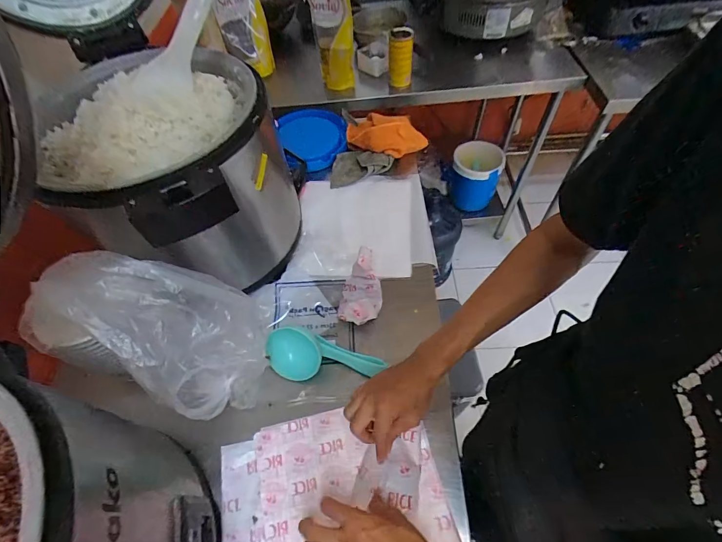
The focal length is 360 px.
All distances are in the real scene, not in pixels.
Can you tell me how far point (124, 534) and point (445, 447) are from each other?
16.30 inches

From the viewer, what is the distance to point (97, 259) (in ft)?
1.45

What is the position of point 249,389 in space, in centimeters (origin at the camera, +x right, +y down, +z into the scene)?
(-18.7, 19.9, 59.9)

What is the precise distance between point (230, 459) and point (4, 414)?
0.32m

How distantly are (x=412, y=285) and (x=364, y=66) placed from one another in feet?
2.54

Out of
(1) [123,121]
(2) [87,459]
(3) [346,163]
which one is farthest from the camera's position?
(3) [346,163]

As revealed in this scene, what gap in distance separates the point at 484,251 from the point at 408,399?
142.4 centimetres

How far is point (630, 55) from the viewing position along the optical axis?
1.18m

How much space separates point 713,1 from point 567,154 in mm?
863

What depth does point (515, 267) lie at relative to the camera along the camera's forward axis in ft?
1.41

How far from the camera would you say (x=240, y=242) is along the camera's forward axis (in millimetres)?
644

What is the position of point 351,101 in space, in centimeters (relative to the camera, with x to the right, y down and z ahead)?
(-2.7, -50.4, 106.3)

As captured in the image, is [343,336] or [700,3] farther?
[700,3]

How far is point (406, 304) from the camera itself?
2.228ft

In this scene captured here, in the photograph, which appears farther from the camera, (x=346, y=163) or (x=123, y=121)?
(x=346, y=163)

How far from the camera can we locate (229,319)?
1.564 ft

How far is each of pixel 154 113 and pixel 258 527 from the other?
587 mm

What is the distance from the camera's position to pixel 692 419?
0.23 metres

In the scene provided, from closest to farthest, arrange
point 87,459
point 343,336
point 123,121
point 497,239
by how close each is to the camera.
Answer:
point 87,459 < point 123,121 < point 343,336 < point 497,239

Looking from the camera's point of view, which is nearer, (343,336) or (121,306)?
(121,306)

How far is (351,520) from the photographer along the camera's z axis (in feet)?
1.33

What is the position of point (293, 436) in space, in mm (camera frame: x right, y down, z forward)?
(-104, 256, 554)

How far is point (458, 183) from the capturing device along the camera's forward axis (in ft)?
5.42
